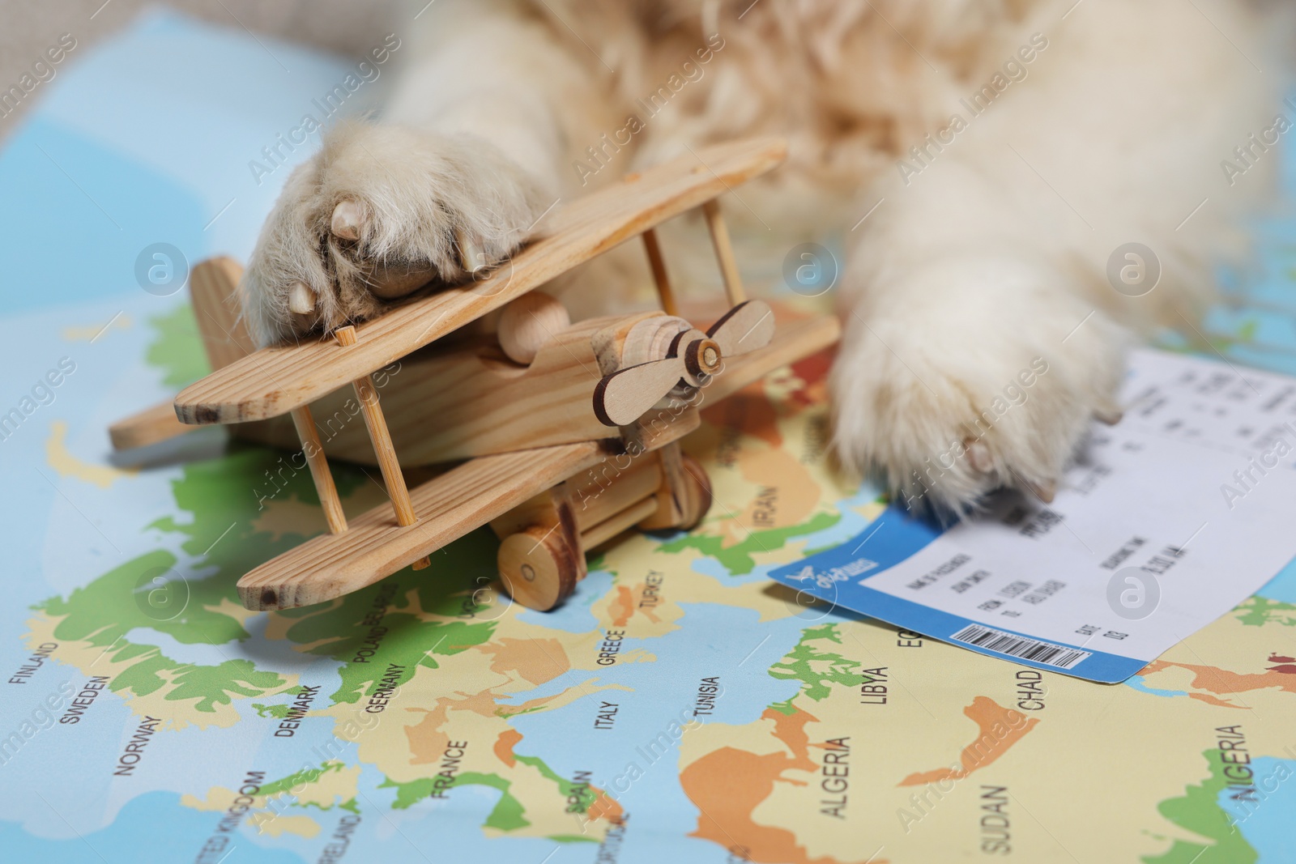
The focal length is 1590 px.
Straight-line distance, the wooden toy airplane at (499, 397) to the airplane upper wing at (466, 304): 4.1 cm.
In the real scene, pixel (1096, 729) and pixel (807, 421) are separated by 18.6 cm, point to point.
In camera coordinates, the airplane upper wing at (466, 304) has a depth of 39.7 cm.
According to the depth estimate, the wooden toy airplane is 43.1 cm from the camera.
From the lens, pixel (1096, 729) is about 38.5 cm away.
